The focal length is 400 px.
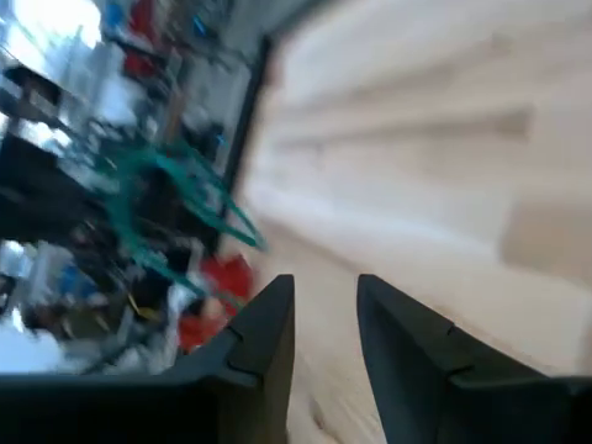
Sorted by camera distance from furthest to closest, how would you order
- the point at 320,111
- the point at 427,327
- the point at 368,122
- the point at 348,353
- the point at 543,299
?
the point at 320,111 → the point at 368,122 → the point at 348,353 → the point at 543,299 → the point at 427,327

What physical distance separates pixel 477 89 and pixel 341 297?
19.4cm

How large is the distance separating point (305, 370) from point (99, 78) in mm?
4846

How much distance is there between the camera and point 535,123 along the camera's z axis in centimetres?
21.3

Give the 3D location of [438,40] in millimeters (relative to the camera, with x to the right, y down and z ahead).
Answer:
(110, -140, 304)

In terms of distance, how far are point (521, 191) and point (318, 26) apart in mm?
430

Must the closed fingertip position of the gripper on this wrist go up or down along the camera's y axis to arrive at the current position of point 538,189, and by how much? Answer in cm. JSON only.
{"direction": "up", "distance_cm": 3.4}

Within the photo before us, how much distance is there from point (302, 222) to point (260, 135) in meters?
0.284

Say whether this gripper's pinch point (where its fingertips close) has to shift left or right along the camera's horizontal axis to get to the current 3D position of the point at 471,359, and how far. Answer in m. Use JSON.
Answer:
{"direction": "right", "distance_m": 0.017}

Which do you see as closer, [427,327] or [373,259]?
[427,327]

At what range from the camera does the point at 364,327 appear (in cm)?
9.8

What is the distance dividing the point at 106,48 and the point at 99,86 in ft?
1.402

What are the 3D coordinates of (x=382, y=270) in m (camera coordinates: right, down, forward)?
(0.066, 0.037, 0.303)

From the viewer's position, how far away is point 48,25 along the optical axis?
13.510 feet

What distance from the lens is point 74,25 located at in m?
4.195

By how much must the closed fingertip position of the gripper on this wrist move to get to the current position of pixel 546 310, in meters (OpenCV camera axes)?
(0.108, 0.024, 0.077)

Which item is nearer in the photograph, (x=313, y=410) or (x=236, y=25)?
(x=313, y=410)

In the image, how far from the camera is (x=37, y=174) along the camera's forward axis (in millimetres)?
274

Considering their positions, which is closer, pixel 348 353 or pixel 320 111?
pixel 348 353

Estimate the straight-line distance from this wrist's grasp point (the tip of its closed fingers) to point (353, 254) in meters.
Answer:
0.239

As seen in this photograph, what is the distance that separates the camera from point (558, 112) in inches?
7.97

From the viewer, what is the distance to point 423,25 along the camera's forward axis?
32.4 cm

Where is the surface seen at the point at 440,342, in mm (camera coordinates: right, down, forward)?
(24, 20, 67)

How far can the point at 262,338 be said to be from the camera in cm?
6.7

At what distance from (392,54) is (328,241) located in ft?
0.595

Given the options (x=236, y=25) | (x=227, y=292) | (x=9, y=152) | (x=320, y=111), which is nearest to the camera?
(x=9, y=152)

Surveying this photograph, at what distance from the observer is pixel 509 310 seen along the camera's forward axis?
0.204 m
